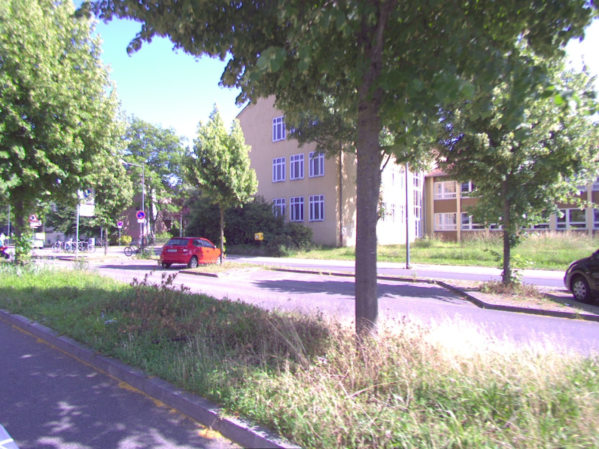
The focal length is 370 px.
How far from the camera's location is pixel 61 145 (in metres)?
9.52

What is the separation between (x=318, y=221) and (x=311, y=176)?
145 inches

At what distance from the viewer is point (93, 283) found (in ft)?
28.1

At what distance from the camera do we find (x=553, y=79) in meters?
2.66

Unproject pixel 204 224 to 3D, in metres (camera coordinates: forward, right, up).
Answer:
(28.79, -7.43, -0.03)

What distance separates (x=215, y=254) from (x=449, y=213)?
3322 cm

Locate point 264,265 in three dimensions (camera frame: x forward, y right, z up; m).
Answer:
(18.83, -1.82, -2.00)

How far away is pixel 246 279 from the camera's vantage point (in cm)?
1285

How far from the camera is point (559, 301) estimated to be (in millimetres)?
8181

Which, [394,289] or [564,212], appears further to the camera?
[394,289]

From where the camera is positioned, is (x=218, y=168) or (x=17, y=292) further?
(x=218, y=168)

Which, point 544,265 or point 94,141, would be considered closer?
point 94,141

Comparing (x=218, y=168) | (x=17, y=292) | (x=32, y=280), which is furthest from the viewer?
(x=218, y=168)

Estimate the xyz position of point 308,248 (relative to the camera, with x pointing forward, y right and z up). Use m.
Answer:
(25.96, 0.58, -1.59)

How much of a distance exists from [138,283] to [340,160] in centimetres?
2189

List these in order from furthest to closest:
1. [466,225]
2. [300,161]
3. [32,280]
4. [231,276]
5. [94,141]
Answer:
[466,225], [300,161], [231,276], [94,141], [32,280]

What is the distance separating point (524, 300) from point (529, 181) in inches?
130

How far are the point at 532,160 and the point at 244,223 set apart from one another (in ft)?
65.9

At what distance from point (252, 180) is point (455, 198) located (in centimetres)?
3410

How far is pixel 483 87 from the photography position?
7.73ft

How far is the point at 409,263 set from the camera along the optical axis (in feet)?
55.0

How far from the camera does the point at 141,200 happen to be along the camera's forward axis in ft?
177

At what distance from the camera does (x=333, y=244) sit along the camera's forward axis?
96.0 feet
